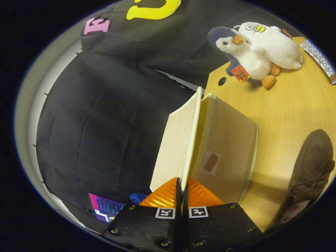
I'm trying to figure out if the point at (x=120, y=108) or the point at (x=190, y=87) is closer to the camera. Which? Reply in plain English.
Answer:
Going with the point at (x=120, y=108).
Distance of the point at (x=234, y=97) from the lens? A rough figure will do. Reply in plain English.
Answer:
Roughly 35 cm from the viewpoint.
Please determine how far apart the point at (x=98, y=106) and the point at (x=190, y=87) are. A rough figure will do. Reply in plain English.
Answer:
Around 81 cm.
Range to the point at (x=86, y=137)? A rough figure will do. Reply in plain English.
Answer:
72 cm from the camera.
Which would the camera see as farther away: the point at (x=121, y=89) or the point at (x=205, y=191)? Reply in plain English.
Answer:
The point at (x=121, y=89) is the more distant one.
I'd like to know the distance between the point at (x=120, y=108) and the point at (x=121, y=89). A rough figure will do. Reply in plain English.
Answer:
approx 17 cm
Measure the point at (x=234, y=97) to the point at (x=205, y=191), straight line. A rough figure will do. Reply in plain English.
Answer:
Somewhere around 38 cm.
